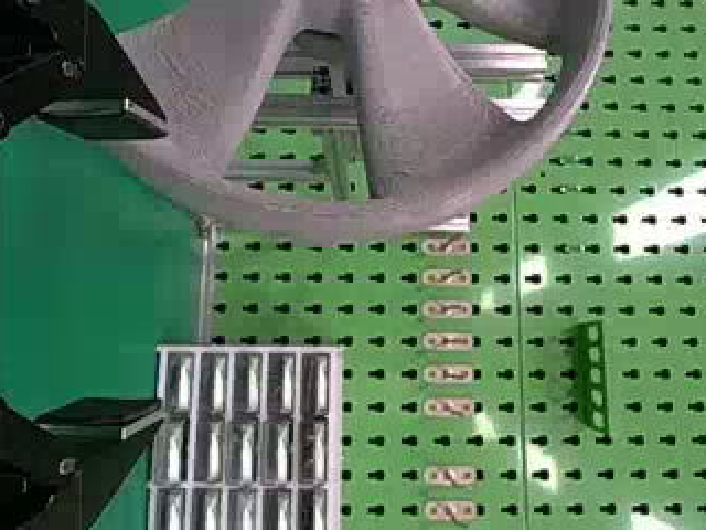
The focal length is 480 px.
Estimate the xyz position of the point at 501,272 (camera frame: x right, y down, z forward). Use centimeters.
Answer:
(23.9, 1.3, 75.1)

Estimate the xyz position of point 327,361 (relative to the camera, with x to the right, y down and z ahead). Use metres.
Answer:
(-0.030, 0.118, 0.588)

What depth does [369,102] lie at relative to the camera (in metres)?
0.23

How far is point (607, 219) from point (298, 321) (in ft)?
1.73

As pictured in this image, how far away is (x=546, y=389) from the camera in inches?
28.33

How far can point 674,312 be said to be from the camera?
0.73 meters

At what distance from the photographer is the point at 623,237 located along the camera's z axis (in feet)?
2.47

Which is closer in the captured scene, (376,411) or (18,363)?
(18,363)

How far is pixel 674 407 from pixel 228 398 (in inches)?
26.14

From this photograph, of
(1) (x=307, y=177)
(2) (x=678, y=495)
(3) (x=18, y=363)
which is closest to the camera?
(3) (x=18, y=363)

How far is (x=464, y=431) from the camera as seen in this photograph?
712mm

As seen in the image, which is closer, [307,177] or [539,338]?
[307,177]

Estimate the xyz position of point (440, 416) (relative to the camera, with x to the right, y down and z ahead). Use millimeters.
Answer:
(133, 230, 717)

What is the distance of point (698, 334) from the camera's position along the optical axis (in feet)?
2.37

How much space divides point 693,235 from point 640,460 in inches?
14.66

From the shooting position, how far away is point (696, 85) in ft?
2.62

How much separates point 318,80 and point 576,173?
0.58 meters

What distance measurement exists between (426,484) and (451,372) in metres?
0.17

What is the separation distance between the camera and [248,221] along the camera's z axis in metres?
0.21

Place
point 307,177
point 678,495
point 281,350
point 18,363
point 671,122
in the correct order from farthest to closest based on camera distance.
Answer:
point 671,122
point 678,495
point 281,350
point 307,177
point 18,363

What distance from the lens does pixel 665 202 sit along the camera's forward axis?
0.76 m

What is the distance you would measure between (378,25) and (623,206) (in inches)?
26.98

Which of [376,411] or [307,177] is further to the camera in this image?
[376,411]
